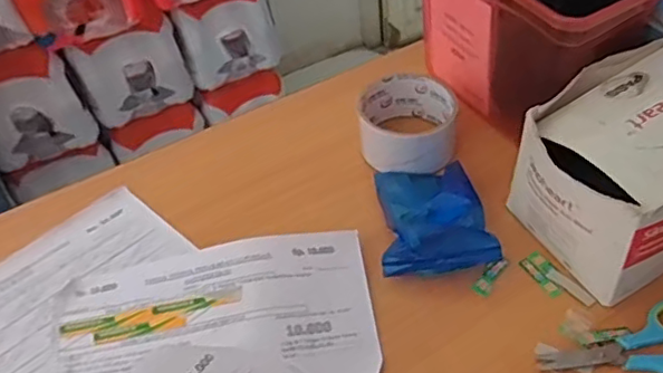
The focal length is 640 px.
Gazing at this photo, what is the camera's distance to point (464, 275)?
0.449 metres

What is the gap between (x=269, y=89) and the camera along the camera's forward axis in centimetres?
156.4

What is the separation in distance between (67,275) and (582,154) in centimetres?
37.2

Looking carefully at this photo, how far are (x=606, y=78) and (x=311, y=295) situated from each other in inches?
10.46

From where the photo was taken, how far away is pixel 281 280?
44.6cm

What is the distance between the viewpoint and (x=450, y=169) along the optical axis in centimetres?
51.1

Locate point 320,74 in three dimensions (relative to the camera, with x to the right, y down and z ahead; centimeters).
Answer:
(-1.8, -32.5, 196.8)

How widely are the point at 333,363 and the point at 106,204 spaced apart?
242 millimetres

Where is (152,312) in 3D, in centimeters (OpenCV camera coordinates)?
(-11.9, 8.8, 44.9)

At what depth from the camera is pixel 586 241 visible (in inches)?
15.61

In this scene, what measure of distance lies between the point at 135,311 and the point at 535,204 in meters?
0.286

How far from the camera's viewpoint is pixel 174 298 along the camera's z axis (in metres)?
0.451

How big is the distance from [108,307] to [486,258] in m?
0.263

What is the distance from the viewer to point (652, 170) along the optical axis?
14.54 inches

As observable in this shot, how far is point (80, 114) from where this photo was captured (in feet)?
4.526

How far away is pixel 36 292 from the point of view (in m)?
0.483

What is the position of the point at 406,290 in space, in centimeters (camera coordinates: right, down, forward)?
(5.5, 7.5, 44.7)

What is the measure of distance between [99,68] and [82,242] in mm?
913
